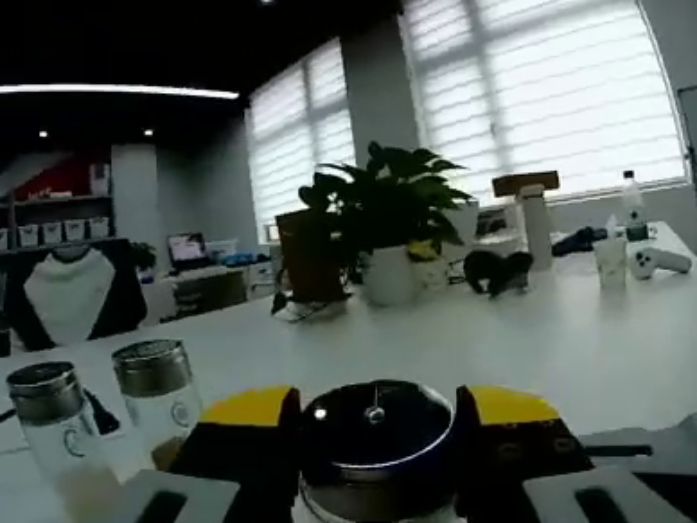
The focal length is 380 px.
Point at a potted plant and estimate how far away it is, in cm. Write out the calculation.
Pixel: (383, 207)
Edges: (334, 252), (449, 184)
Apparent span = √((449 - 334)² + (252 - 184)²) = 134 px
Actual span ≈ 29.3 cm
Depth = focal length × actual span / apparent span = 380 × 29.3 / 134 = 83.1 cm
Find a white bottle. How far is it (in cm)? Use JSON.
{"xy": [631, 195], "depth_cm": 83.2}
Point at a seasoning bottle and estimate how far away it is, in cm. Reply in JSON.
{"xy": [151, 369], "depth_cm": 18.8}
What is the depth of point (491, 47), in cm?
224.2
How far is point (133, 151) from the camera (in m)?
4.31
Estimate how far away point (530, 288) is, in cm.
75.0
